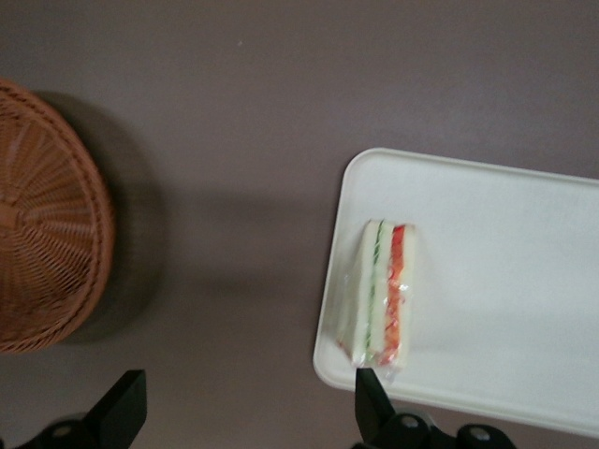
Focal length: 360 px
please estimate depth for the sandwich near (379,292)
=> 33.9 centimeters.
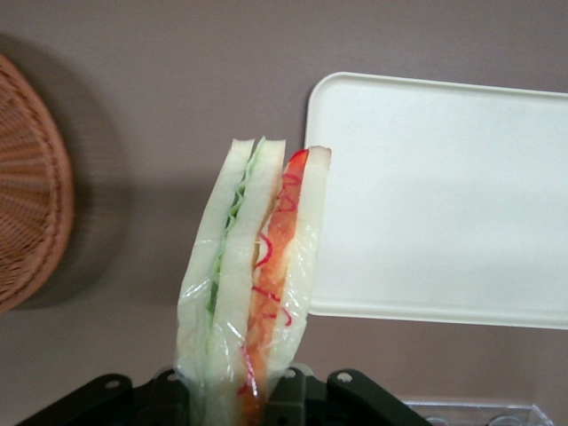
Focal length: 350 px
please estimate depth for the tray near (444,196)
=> 38.5 centimeters.
